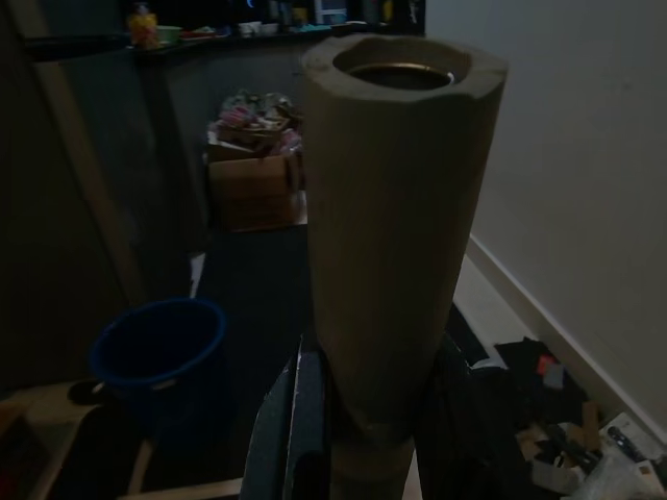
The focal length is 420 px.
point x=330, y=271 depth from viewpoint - 7 cm
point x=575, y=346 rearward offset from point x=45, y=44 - 19 cm
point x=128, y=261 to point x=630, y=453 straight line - 115 cm
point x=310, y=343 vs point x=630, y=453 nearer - Point x=310, y=343
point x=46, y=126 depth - 86 cm
